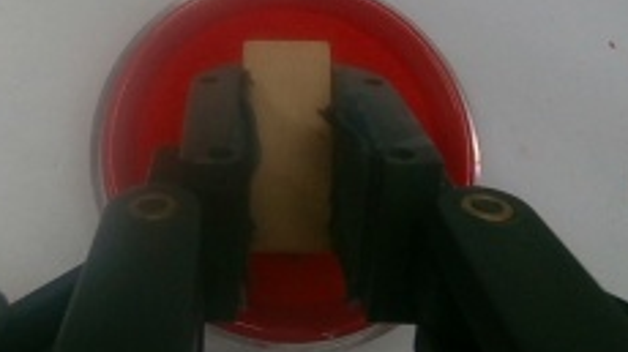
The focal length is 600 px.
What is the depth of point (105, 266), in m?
0.063
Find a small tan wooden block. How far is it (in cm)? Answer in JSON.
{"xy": [288, 64], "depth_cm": 9.8}
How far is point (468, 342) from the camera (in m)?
0.064
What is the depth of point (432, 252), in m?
0.072
